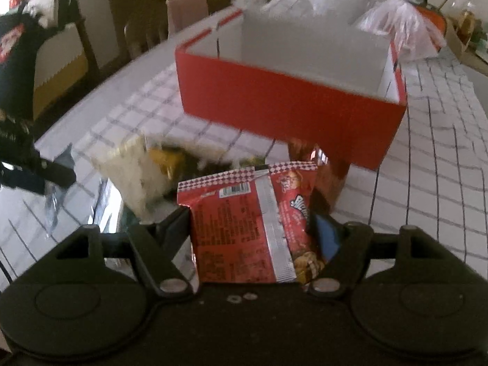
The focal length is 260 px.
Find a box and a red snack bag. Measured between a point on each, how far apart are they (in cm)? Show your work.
Box: pixel (240, 64), depth ≈ 26.9 cm
Red snack bag: pixel (249, 216), depth ≈ 12.8 cm
Offset in the image plane ≈ 12.7 cm
Depth offset = 26.9 - 12.8 = 14.1 cm
Straight-line distance = √(offset in the image plane² + depth offset²) = √(12.7² + 14.1²) = 19.0 cm
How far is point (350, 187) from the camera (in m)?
0.289
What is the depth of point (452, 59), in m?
0.595
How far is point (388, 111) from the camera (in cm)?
23.7
